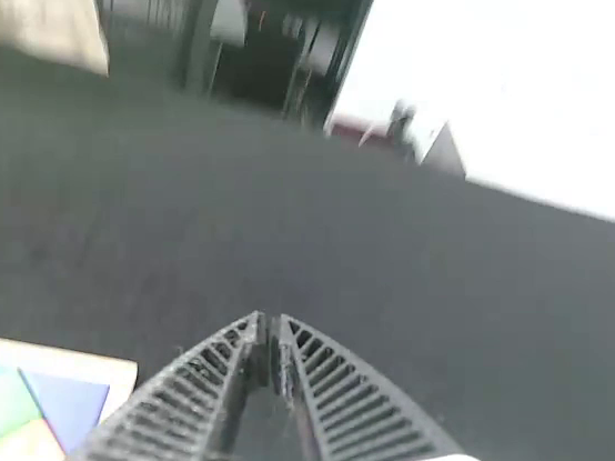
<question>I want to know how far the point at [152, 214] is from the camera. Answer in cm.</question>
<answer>~35.0 centimetres</answer>
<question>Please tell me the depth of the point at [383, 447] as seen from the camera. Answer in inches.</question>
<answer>~3.3 inches</answer>
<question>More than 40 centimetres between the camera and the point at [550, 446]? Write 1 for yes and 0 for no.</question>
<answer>0</answer>
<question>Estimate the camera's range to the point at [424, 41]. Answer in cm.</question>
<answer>~151.1 centimetres</answer>
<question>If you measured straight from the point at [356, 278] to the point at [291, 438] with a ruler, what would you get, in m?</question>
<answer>~0.128 metres</answer>
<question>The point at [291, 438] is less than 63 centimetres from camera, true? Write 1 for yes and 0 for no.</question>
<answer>1</answer>
